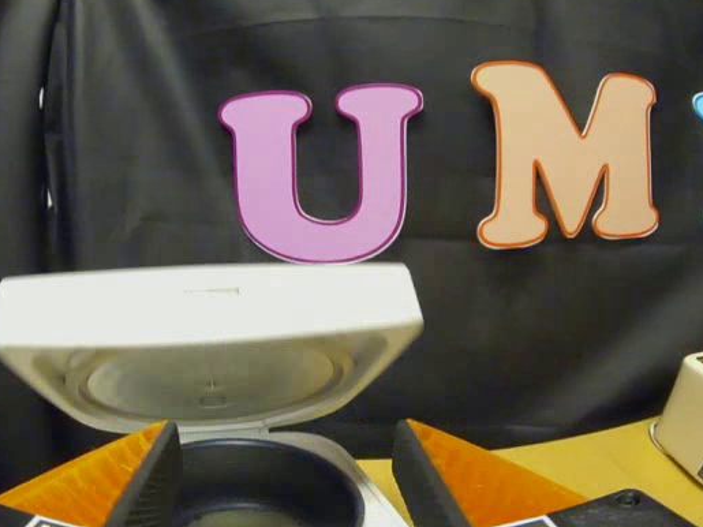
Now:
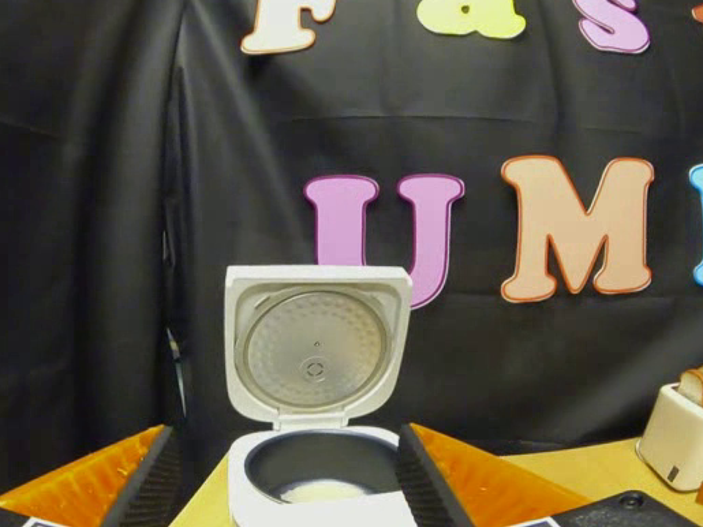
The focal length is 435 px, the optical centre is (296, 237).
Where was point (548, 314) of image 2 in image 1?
[536, 266]
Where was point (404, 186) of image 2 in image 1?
[345, 100]
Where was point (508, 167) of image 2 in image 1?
[480, 73]
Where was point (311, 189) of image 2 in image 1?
[228, 111]
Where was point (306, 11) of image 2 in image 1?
out of view
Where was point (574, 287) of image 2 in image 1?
[568, 229]
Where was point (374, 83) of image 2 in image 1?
out of view
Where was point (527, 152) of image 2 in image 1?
[503, 57]
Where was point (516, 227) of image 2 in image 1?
[494, 150]
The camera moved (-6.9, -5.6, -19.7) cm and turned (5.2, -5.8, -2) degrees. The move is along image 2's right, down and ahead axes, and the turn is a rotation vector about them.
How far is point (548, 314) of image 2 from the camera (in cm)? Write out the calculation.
Match in image 1: (536, 266)
Lens distortion: too large to triangulate
Estimated depth: about 75.6 cm
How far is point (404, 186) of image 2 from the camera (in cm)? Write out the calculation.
Match in image 1: (345, 100)
Lens distortion: too large to triangulate
Estimated depth: about 82.8 cm
